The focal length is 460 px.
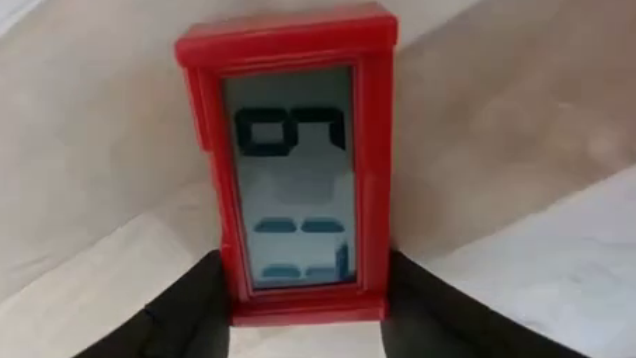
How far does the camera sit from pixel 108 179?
92 mm

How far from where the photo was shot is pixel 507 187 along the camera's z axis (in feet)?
0.32

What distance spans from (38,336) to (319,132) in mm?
91

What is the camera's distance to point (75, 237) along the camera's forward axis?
98 mm

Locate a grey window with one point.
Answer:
(291, 167)

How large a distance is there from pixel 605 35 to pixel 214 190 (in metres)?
0.08

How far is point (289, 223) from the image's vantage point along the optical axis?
0.288 feet

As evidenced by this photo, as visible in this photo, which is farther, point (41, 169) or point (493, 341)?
point (41, 169)

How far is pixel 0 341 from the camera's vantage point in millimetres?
109

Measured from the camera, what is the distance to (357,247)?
0.297 ft

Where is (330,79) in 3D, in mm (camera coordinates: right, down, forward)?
(2, -17, 80)

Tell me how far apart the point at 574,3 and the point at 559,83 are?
0.044ft

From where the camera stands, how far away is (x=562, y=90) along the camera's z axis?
0.292 ft

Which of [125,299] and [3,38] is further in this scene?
[125,299]

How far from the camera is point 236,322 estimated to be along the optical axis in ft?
0.32

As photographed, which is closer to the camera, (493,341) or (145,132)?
(493,341)

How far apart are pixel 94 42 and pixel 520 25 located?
0.08 meters

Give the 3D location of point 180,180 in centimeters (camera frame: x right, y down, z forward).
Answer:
(-2.9, 0.0, 9.3)
